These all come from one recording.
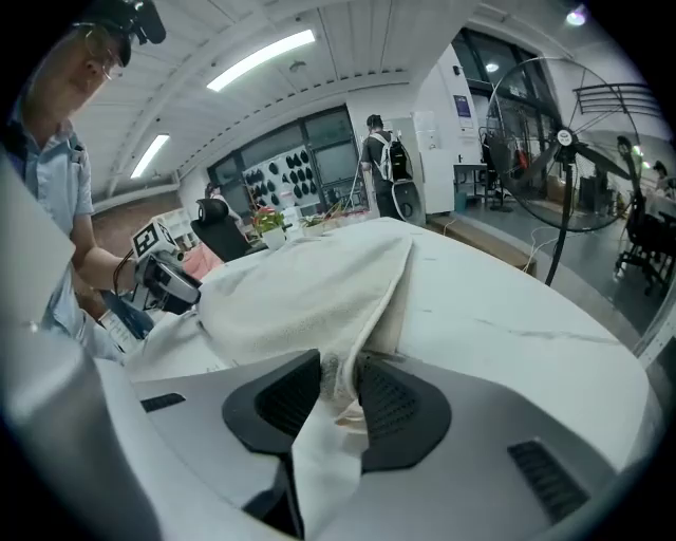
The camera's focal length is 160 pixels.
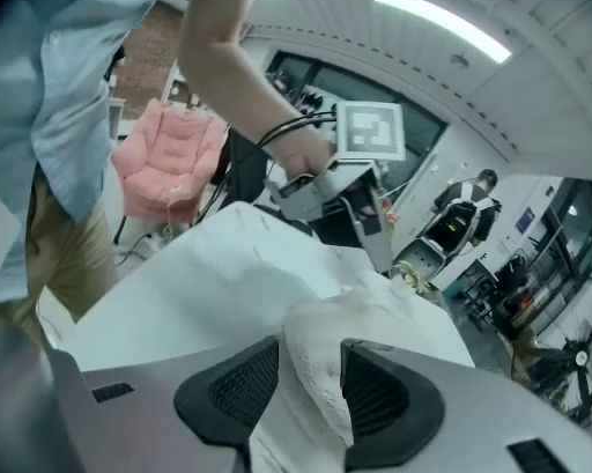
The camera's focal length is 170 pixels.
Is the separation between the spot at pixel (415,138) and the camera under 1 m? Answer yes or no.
No
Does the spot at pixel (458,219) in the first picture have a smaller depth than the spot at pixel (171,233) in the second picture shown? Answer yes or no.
No
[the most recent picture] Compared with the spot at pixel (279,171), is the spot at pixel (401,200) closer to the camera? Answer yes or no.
Yes
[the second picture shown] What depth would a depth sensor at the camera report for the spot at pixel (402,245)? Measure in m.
2.28 m
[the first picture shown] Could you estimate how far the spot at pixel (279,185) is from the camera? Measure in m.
3.09 m
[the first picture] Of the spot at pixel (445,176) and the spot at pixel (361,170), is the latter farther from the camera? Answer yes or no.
Yes
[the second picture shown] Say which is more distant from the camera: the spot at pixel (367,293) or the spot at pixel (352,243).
The spot at pixel (367,293)
